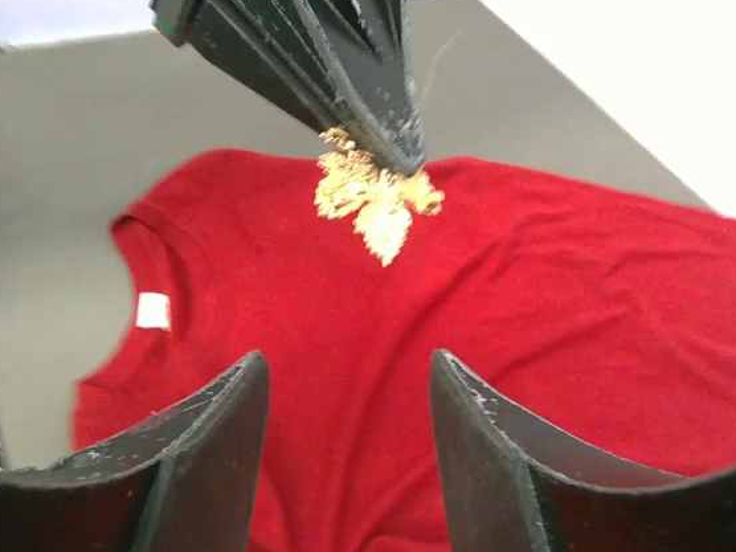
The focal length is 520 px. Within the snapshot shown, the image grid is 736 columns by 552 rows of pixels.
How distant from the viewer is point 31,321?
0.357m

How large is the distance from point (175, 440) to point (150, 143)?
1.515 ft

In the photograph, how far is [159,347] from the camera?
358 mm

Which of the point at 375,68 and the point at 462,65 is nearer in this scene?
the point at 375,68

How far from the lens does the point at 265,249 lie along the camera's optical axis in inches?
16.84

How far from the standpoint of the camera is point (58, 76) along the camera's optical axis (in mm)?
516

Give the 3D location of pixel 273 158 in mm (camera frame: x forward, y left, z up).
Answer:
(483, 88, 109)

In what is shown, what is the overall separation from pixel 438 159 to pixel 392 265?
0.553 feet

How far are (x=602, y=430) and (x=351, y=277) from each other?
230 millimetres

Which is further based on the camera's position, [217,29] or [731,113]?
[731,113]

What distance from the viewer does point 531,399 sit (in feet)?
1.308

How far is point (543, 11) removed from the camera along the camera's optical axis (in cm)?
74.3

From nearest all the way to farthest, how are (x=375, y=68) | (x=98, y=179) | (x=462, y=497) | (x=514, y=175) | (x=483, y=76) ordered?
(x=462, y=497), (x=375, y=68), (x=98, y=179), (x=514, y=175), (x=483, y=76)

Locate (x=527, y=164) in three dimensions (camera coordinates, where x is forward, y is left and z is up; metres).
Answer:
(0.582, -0.177, 0.123)

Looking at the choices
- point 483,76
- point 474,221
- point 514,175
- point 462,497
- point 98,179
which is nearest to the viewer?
point 462,497

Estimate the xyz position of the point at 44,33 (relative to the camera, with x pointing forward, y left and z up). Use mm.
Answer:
(594, 372, 278)

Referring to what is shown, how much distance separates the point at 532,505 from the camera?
2.77 inches

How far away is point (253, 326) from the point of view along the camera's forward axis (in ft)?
1.260

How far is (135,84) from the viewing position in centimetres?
53.1

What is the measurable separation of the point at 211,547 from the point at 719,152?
0.700 m

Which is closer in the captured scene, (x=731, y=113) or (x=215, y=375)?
(x=215, y=375)

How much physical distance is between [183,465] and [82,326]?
332mm

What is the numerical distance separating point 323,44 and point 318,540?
273 millimetres
